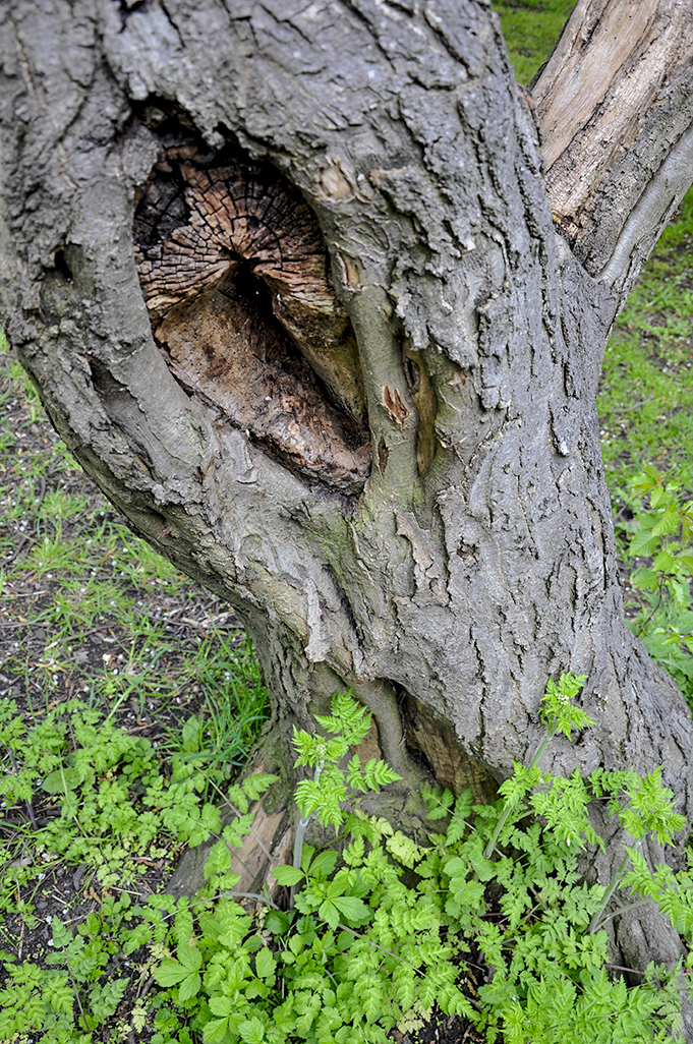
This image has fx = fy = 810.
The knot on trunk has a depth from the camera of 603 mm.
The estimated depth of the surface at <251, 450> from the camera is 618 mm.
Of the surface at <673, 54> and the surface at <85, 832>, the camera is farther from the surface at <85, 832>.
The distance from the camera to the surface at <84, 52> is 431 mm.
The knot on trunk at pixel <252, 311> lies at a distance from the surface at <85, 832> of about 624 mm.
